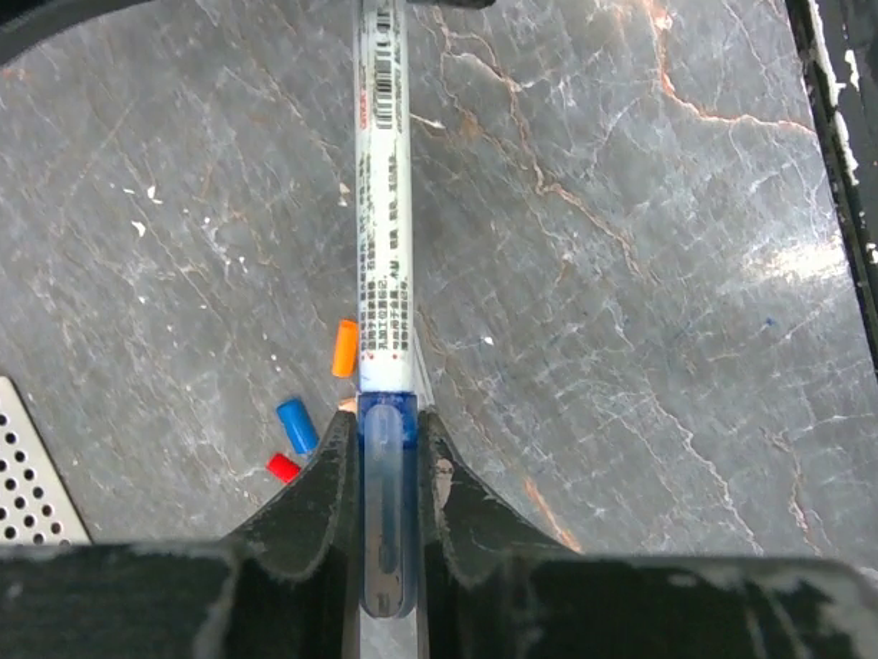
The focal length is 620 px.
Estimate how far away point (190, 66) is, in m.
0.34
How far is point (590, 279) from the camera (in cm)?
29.7
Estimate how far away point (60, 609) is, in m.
0.03
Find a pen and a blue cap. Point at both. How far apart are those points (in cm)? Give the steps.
Pen: pixel (379, 50), depth ≈ 12.7 cm
Blue cap: pixel (294, 417), depth ≈ 36.6 cm
Gap in the image plane ≈ 11.7 cm
Depth gap = 36.6 - 12.7 = 23.9 cm
Total distance = √(gap in the image plane² + depth gap²) = √(11.7² + 23.9²) = 26.6 cm
